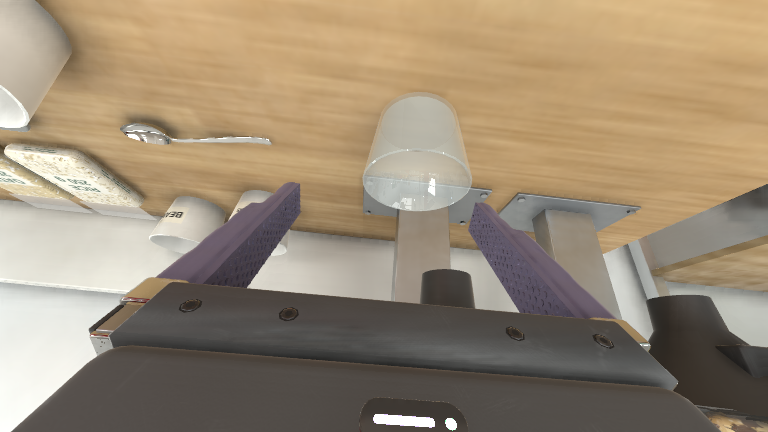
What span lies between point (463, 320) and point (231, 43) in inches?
12.19

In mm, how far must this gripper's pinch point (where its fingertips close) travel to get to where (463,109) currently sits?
168

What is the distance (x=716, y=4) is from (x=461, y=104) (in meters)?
0.19

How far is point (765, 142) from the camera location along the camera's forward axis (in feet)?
1.01

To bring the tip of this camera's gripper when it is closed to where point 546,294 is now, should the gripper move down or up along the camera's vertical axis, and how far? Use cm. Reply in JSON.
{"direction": "down", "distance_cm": 3.9}

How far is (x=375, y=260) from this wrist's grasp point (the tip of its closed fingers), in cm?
42.1

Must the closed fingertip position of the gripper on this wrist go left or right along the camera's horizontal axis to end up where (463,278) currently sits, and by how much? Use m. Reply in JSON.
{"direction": "right", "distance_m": 0.070}

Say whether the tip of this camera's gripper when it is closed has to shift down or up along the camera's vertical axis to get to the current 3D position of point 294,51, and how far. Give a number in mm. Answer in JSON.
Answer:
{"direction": "up", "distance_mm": 148}

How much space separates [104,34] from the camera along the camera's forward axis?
0.852ft

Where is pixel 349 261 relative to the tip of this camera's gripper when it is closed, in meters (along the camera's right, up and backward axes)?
(-0.078, -0.106, -0.401)

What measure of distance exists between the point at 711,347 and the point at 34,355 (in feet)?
3.22

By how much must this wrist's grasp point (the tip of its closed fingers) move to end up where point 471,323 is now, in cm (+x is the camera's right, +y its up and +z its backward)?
(2.1, -3.5, 13.4)

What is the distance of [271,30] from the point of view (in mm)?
244

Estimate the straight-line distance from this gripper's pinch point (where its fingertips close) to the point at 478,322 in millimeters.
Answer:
140

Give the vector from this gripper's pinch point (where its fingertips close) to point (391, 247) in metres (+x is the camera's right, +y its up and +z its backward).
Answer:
(0.015, -0.078, -0.424)

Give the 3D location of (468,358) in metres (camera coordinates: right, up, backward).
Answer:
(0.019, -0.033, -0.064)

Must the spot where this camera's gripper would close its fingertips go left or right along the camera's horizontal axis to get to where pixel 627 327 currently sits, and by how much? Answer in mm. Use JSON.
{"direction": "right", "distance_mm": 80}

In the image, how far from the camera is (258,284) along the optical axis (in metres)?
0.57

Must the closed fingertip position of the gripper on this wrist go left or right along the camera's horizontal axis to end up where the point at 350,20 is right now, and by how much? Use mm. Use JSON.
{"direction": "left", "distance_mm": 30}

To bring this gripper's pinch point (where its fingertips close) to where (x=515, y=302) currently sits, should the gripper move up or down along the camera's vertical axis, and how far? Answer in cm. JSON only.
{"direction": "down", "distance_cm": 4.9}
